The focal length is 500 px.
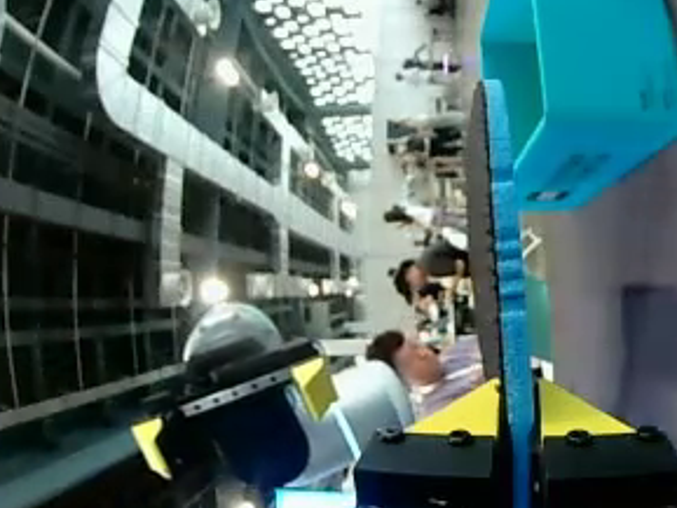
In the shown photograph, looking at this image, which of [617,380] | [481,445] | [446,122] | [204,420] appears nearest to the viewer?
[481,445]

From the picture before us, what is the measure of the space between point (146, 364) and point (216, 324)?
629.4cm

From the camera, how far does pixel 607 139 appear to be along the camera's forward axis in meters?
0.38

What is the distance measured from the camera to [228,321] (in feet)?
1.33

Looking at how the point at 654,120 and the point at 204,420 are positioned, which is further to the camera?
the point at 654,120

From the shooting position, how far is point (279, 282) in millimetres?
7881

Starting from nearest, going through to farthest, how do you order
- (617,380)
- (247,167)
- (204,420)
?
(204,420), (617,380), (247,167)

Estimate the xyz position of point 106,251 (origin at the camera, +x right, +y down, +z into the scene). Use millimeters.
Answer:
(-2785, 46, 5371)

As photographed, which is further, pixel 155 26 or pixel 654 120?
pixel 155 26

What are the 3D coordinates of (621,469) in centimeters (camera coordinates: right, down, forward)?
(4.3, 3.7, 6.6)

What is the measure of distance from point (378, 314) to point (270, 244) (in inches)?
81.60

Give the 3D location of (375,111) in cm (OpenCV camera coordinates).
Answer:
(48.9, -205.2, 696.2)

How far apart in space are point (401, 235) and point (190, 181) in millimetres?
3108

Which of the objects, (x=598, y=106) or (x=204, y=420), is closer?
(x=204, y=420)

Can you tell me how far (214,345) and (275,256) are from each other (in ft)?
25.14

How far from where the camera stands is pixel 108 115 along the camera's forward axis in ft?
16.26

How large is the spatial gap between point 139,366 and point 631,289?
20.749ft

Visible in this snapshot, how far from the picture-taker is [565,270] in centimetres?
74.9

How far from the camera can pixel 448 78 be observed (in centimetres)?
641.0

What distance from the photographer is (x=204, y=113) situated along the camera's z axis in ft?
21.50

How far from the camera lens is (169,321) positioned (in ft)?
21.11

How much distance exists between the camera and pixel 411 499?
0.252 ft

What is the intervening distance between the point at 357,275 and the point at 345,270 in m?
0.30
